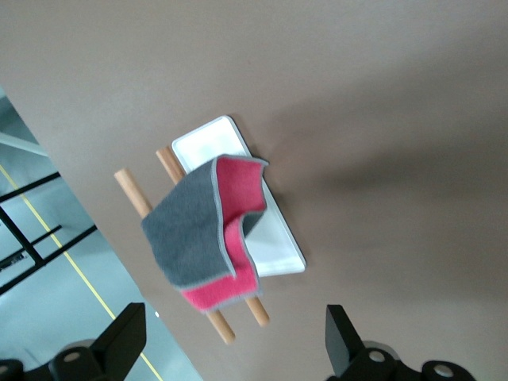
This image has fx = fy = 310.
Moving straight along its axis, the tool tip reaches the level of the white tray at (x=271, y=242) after 0.275 metres.
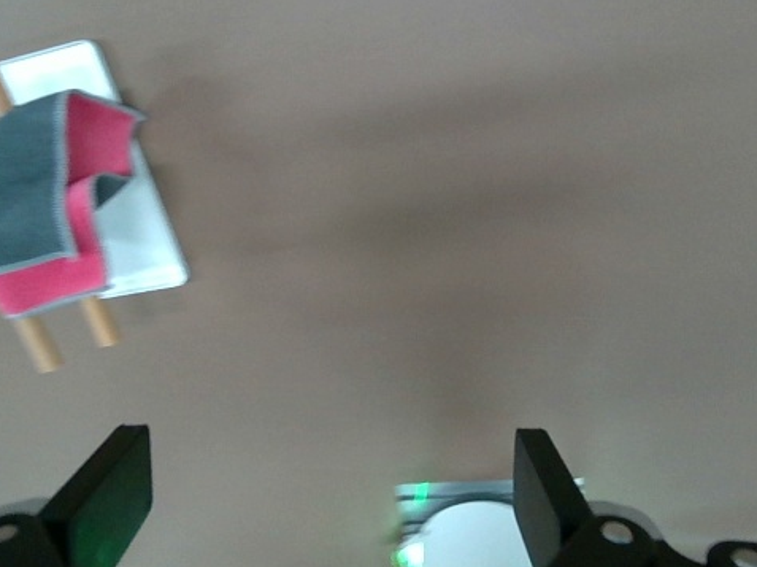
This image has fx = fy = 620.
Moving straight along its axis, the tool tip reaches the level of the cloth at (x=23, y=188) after 0.296 metres.
